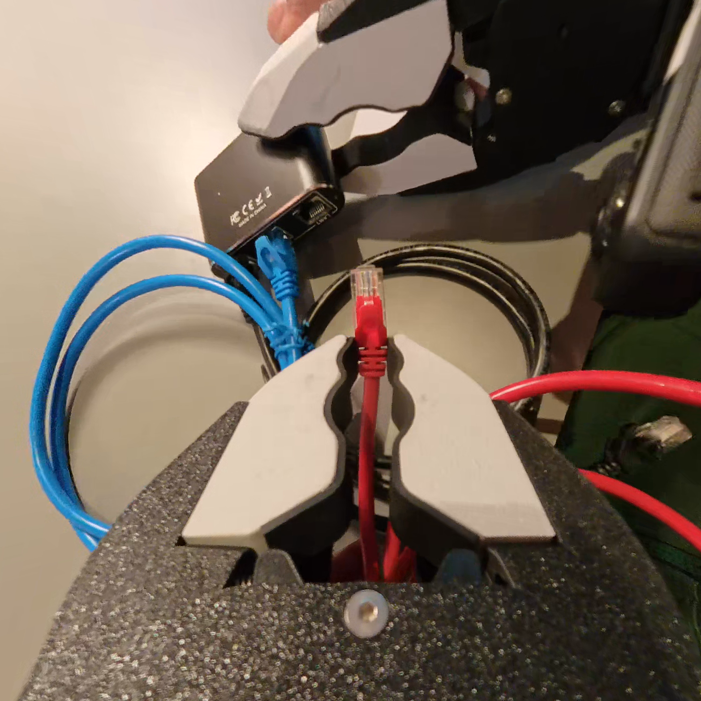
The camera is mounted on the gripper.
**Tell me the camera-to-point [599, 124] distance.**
Estimated at 5.4 in.

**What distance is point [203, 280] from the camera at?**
6.7 in.

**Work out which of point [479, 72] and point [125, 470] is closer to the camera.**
I'd say point [479, 72].

